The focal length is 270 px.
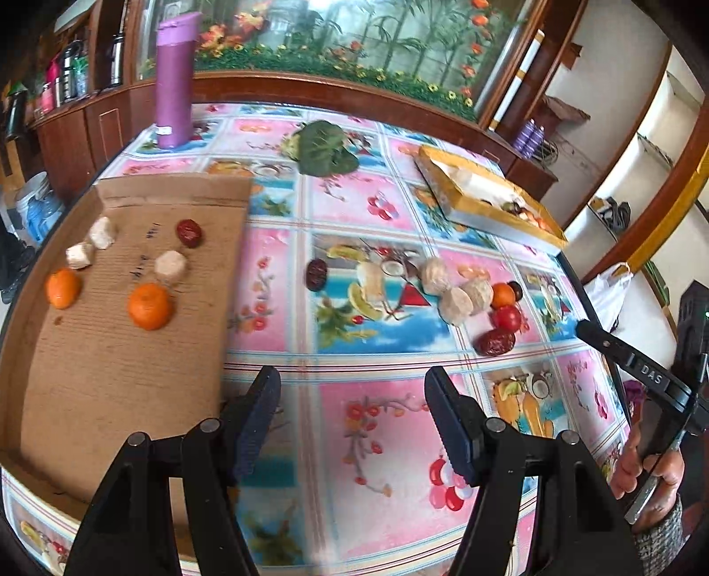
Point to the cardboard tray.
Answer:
(111, 377)

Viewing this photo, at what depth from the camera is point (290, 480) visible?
0.138m

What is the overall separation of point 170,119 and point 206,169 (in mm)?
126

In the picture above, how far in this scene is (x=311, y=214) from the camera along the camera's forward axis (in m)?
0.283

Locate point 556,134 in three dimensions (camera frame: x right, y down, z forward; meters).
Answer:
(1.324, -1.066, 1.151)

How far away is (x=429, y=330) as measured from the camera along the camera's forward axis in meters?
0.236

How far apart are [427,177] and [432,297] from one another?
244mm

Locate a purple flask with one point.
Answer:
[174,79]

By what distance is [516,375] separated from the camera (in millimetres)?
234

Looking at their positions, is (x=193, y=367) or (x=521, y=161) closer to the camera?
(x=193, y=367)

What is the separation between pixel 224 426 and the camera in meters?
0.076

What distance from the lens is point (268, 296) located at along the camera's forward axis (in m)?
0.211

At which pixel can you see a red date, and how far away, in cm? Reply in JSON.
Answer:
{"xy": [190, 233], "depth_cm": 20.1}

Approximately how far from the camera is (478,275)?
0.304 metres

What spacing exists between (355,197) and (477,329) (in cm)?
21.2

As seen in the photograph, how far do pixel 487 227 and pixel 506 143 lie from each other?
1319mm

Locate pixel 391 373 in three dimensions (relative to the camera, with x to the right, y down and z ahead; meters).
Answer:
(0.029, 0.057, 0.201)

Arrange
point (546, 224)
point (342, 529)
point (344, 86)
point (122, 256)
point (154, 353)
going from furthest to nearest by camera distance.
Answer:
point (344, 86)
point (546, 224)
point (122, 256)
point (154, 353)
point (342, 529)

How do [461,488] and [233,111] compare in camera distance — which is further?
[233,111]

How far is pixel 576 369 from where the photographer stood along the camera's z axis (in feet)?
0.875
